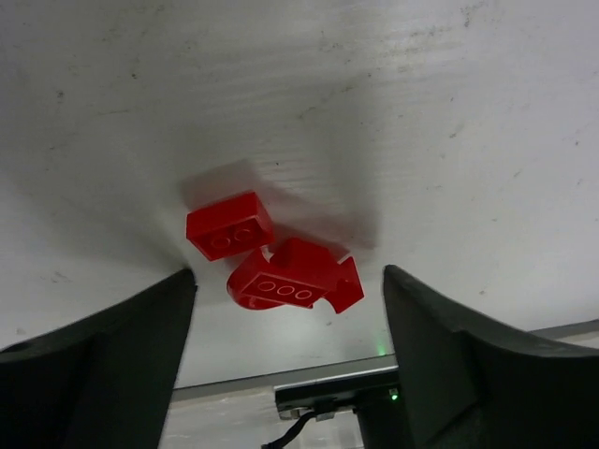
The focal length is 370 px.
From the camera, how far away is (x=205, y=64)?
0.268ft

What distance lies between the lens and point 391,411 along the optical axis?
301 mm

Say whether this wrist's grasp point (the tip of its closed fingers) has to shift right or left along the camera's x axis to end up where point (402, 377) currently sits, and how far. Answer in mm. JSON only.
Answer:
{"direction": "right", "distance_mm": 38}

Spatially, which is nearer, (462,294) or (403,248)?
(403,248)

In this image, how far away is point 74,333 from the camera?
0.276 feet

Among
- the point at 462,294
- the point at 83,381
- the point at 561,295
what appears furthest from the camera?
the point at 561,295

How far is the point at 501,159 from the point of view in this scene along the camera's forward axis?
0.402 feet

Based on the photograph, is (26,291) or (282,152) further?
(26,291)

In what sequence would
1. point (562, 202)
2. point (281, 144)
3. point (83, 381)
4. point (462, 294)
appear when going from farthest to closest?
point (462, 294)
point (562, 202)
point (281, 144)
point (83, 381)

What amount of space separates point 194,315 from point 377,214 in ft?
0.326

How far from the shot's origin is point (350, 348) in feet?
0.809

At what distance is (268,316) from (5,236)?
0.375ft

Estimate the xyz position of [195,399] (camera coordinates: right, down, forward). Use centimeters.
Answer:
(-8.0, 13.0, 27.5)

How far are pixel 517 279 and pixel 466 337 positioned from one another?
15.1 centimetres

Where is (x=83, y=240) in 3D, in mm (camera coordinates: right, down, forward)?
(-72, 4, 121)

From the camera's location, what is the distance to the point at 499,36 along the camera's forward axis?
0.287 feet

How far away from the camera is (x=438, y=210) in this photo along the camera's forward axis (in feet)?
0.457

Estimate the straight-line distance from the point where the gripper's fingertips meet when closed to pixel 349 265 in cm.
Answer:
2.5

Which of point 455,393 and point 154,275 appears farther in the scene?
point 154,275

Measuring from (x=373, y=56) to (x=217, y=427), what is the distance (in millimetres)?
376

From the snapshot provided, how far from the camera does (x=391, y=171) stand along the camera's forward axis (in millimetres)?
119

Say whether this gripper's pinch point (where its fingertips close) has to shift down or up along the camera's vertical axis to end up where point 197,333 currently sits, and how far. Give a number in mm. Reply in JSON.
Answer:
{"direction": "down", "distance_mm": 36}

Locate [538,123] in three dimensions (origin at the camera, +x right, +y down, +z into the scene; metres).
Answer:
(0.073, -0.032, 0.112)

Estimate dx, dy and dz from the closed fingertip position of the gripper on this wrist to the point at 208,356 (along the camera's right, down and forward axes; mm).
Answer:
(-50, 58, 69)

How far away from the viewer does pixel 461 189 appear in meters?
0.132

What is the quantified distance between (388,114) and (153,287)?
0.089 meters

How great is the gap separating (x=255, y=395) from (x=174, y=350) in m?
0.191
